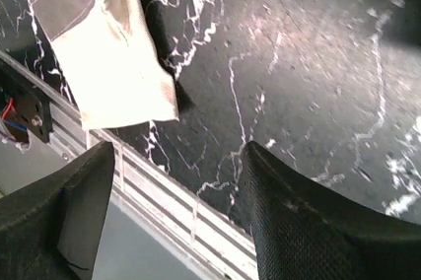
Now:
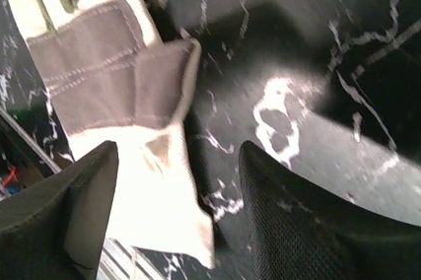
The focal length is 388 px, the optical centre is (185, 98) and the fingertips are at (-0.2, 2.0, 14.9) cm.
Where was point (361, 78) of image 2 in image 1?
out of view
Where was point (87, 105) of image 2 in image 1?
[63, 6]
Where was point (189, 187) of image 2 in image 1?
[150, 49]
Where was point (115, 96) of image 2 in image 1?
out of view
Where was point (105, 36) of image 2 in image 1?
out of view
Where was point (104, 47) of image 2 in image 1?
out of view
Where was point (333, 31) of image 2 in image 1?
out of view
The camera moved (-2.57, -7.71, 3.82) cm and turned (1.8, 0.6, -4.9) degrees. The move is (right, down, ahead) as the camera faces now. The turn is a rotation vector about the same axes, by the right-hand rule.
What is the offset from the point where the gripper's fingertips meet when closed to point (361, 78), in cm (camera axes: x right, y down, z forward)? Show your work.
In image 1: out of view, so can't triangulate
Depth: about 14.0 cm
Right of the camera = (x - centre x) * depth / focal length = (361 - 185) * 14.0 / 388 = 6.4 cm
Down from the camera = (y - centre y) * depth / focal length = (78 - 98) * 14.0 / 388 = -0.7 cm
Offset = (right, down, depth) - fingertips = (6.4, -0.7, 14.0) - (-0.2, 2.0, 14.9) = (6.6, -2.7, -0.9) cm
Would closing now pinch that exact spot? no
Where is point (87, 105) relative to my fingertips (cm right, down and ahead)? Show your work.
In image 1: (63, 6)
Lens distortion: small
Corrected for the turn = (63, 6) rotated by (-1.8, -0.6, 4.9) degrees = (67, 8)
Parallax in y = 8 - 105 = -97 px
Pixels from centre = 8 - 98 = -90 px
Depth = (focal length * move down - pixels from centre * move ahead) / parallax = (388 * (-7.71) - (-90) * 3.82) / (-97) = (-2991.48 - (-343.8)) / (-97) = -2647.68 / (-97) = 27.3 cm
Right of the camera = (x - centre x) * depth / focal length = (87 - 185) * 27.3 / 388 = -6.9 cm
Down from the camera = (y - centre y) * depth / focal length = (105 - 98) * 27.3 / 388 = 0.5 cm
Offset = (right, down, depth) - fingertips = (-6.9, 0.5, 27.3) - (-0.2, 2.0, 14.9) = (-6.7, -1.5, 12.4) cm
Would closing now pinch that exact spot? no
